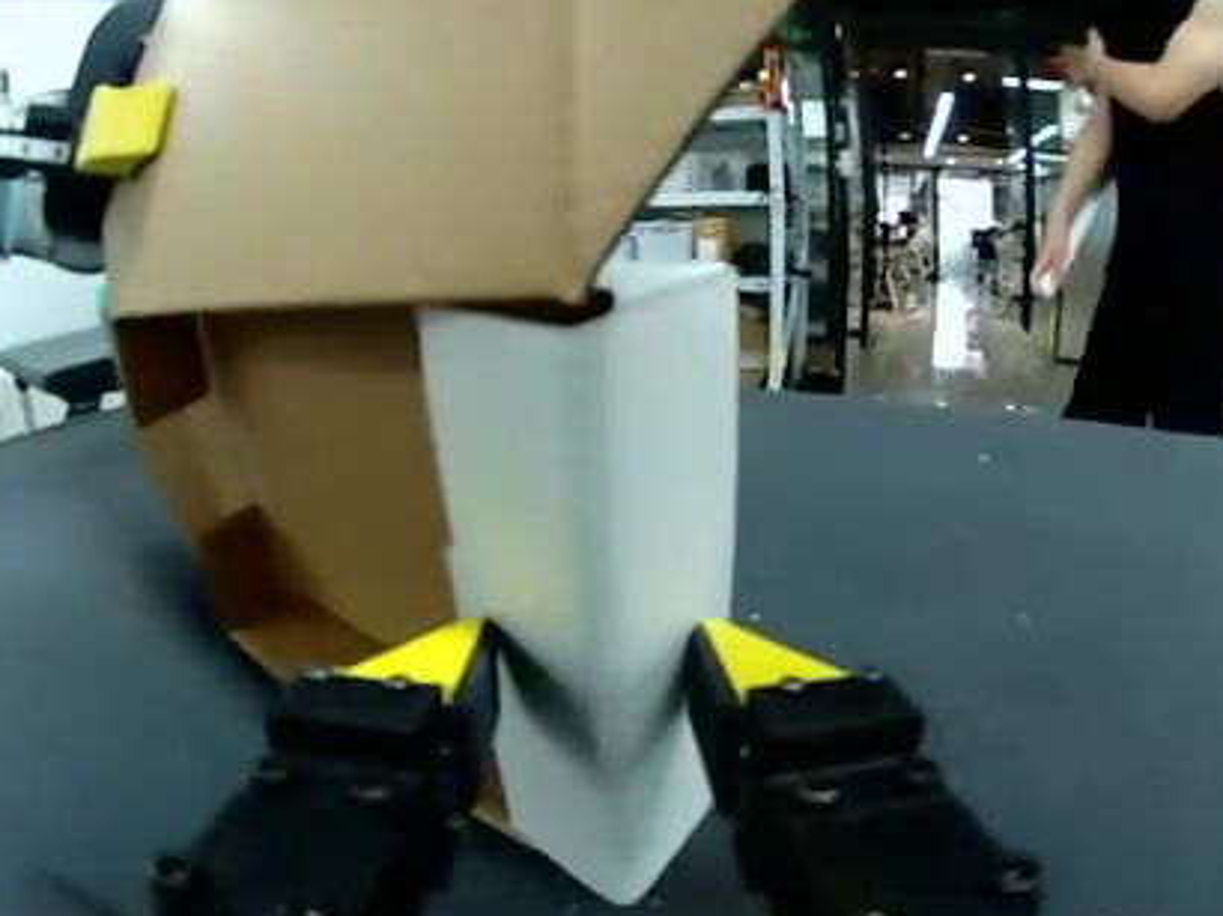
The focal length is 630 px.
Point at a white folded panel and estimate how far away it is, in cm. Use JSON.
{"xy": [595, 481], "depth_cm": 8.3}
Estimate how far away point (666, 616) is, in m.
0.096
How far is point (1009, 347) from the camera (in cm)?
393.8
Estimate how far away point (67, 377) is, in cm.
89.0
